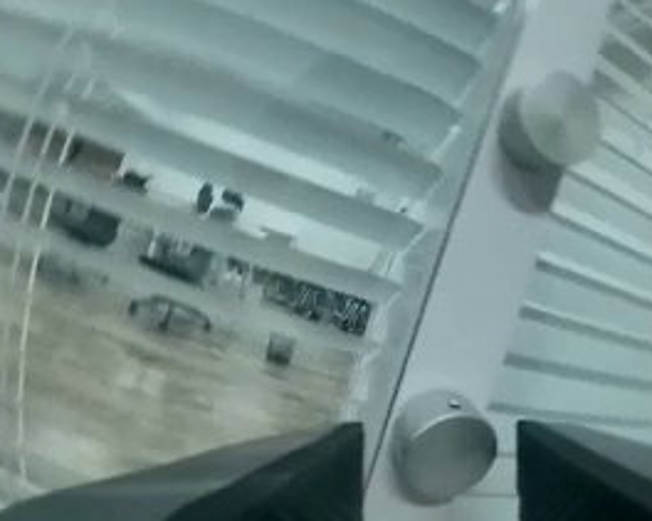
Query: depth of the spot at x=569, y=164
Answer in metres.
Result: 0.08 m
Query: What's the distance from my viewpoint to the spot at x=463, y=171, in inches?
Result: 4 in
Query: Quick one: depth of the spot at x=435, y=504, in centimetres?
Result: 12 cm
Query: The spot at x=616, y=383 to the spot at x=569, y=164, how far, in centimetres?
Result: 14 cm
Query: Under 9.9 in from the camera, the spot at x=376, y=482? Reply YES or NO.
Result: YES
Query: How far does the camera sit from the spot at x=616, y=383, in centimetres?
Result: 14 cm
